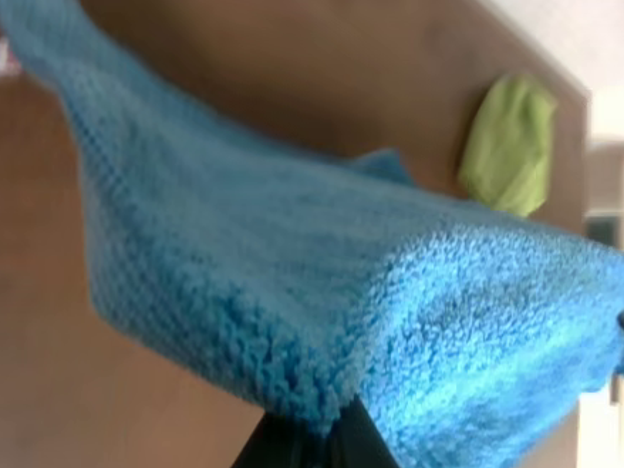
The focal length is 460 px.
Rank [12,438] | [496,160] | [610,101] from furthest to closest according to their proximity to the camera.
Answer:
1. [610,101]
2. [496,160]
3. [12,438]

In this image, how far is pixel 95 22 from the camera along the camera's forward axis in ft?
0.831

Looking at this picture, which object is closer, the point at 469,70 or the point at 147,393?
the point at 147,393

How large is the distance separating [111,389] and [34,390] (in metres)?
0.039

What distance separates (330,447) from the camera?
69 mm

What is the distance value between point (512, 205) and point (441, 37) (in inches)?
8.47

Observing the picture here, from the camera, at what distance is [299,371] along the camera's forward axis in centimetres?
7.8

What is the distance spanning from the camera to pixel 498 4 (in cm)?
59.7

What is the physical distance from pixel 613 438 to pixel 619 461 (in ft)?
0.171

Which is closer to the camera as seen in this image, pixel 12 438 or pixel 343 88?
pixel 12 438

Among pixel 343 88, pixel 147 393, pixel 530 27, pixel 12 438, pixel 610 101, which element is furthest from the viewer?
pixel 610 101

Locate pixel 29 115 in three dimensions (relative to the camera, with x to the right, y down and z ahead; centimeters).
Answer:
(-14.2, -5.9, 23.1)

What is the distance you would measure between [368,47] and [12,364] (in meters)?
0.360

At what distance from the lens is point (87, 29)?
24.4 centimetres

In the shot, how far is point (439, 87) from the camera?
49.8cm

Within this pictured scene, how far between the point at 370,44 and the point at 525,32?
369mm

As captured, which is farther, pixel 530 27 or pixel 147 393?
pixel 530 27

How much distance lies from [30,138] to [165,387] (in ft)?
0.523

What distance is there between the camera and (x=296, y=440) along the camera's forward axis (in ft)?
0.224

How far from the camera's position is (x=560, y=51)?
0.718 m

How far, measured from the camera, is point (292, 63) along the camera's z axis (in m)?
0.352

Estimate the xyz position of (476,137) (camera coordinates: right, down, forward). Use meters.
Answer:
(0.189, -0.111, 0.530)

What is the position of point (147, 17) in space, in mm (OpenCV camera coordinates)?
(-98, -128, 273)
